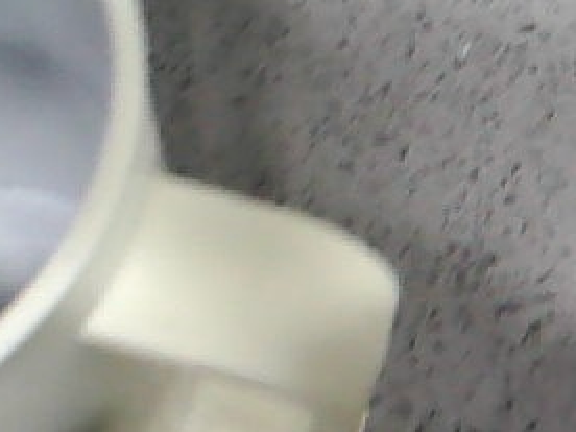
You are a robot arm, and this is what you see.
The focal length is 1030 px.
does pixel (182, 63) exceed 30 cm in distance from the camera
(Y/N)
N
